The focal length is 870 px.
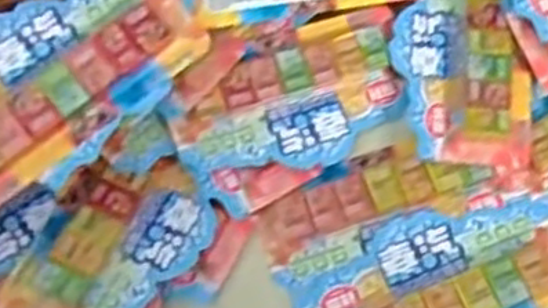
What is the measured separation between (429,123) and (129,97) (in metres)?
0.16

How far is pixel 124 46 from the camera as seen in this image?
1.452ft

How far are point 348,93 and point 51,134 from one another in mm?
166

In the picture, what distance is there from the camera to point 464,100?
0.48 meters

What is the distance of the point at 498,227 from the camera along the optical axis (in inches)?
18.28

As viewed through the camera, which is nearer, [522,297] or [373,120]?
[522,297]

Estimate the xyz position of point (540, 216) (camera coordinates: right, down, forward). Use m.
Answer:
(0.145, 0.034, 0.465)

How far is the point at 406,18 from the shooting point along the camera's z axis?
508 mm

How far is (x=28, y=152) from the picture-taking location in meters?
0.43

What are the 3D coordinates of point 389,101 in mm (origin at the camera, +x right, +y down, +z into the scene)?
(67, -30, 502)

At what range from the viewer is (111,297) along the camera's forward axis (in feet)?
1.47

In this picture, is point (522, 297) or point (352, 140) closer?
point (522, 297)

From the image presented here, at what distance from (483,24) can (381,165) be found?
0.334ft

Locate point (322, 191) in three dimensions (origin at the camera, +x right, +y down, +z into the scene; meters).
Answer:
(0.027, 0.020, 0.480)

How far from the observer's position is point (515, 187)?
0.47 metres

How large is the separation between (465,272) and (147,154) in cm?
18.1

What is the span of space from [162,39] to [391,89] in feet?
0.46

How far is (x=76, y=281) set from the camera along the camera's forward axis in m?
0.45

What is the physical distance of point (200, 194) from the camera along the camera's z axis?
18.77 inches

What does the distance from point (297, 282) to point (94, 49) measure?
0.16 m

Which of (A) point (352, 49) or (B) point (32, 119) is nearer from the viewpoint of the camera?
(B) point (32, 119)
